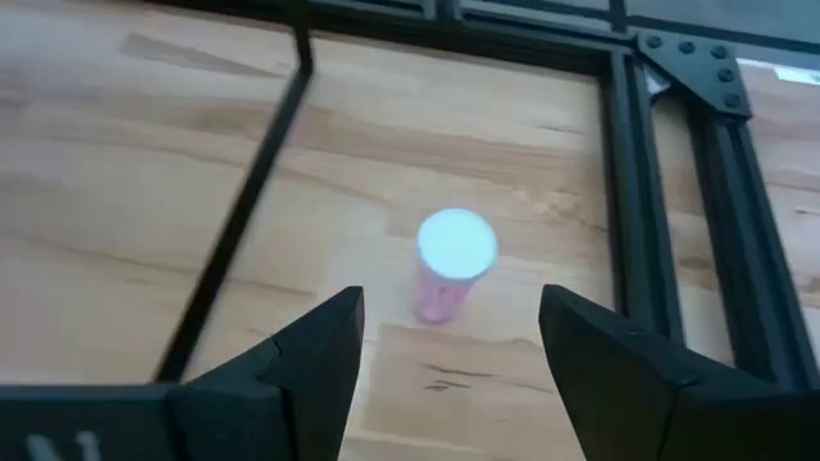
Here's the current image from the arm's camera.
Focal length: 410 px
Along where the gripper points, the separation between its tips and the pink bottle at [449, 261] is 0.03 meters.
